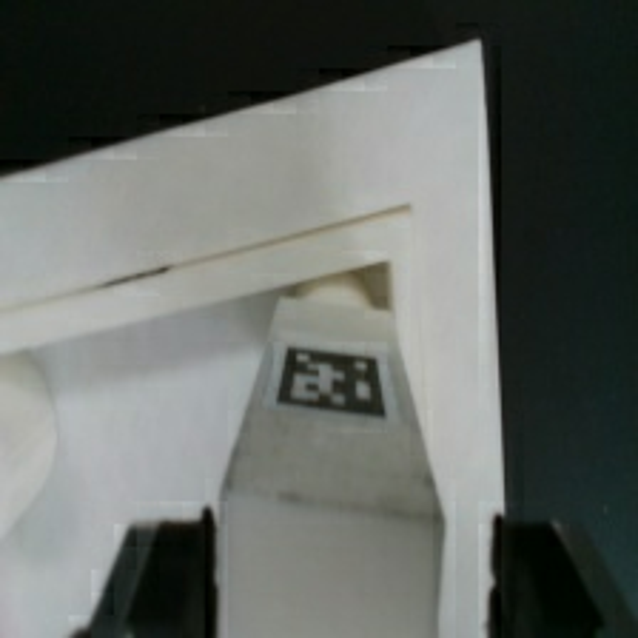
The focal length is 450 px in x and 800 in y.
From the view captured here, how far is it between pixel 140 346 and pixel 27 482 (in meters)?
0.041

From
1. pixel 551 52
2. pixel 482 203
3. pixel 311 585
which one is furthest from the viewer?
pixel 551 52

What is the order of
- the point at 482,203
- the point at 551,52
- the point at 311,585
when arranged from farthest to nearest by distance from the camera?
the point at 551,52 > the point at 482,203 > the point at 311,585

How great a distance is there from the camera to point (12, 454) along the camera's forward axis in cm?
13.8

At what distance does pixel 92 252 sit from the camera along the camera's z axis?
0.408 ft

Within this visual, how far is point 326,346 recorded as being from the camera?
10.1cm

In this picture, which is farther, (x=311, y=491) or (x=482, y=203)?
(x=482, y=203)

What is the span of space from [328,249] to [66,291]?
7.4 cm

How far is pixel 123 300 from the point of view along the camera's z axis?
0.412 feet

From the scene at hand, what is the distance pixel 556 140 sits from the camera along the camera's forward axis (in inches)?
5.62

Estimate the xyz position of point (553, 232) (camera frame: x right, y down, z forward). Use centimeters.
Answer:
(7.4, -1.5, 14.6)

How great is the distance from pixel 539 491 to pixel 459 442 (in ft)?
0.167

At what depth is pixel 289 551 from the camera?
61 mm

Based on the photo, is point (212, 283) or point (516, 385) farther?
point (516, 385)

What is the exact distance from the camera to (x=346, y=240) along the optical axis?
0.395 feet

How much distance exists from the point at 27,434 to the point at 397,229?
0.402 ft

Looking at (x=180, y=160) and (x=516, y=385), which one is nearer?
(x=180, y=160)

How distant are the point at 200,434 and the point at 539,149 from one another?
0.124 metres

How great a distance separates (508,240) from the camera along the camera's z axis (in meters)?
0.147

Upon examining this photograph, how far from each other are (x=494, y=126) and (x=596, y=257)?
0.137 ft

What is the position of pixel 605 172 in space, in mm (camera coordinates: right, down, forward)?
(89, -25, 143)

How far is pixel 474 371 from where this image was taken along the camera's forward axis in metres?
0.122

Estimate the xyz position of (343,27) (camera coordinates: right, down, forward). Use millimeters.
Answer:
(6, -51, 141)
